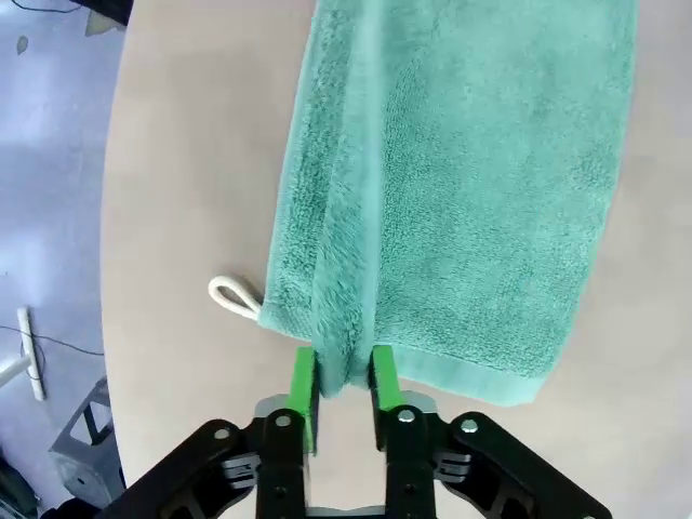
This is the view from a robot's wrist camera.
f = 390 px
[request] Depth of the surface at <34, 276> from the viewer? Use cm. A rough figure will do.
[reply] roughly 127 cm
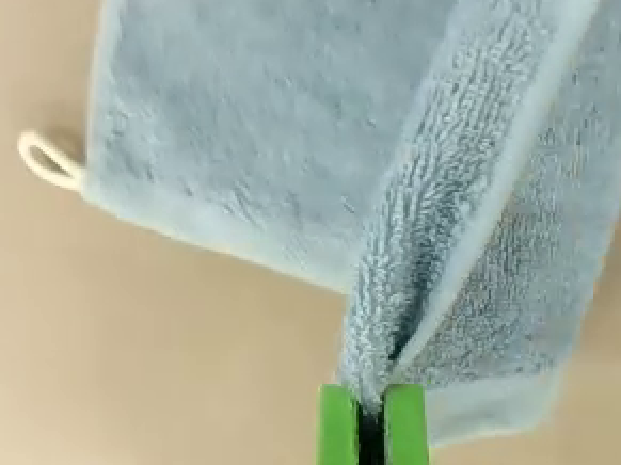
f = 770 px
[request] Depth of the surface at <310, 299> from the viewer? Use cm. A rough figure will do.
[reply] roughly 28 cm
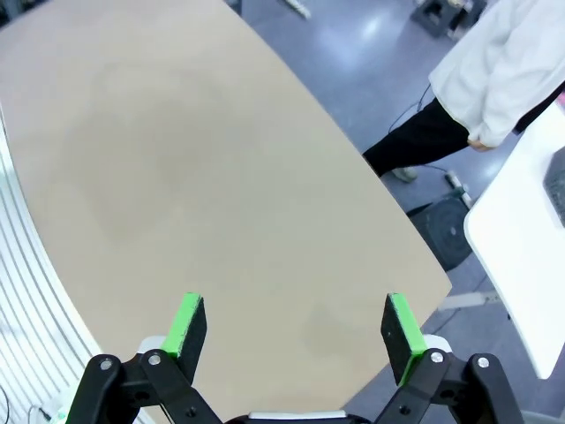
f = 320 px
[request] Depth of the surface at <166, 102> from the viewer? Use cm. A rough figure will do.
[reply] roughly 56 cm
